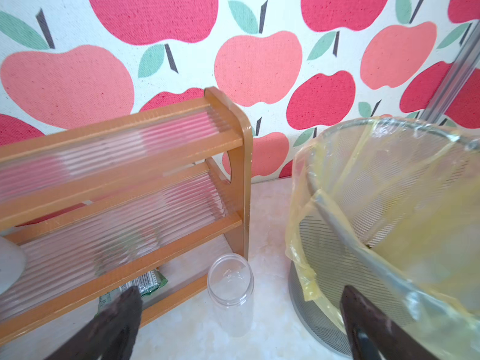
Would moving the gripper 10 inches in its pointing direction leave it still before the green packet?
No

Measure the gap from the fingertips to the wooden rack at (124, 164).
Approximately 5.7 inches

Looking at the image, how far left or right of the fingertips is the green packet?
Left: 6.1 inches

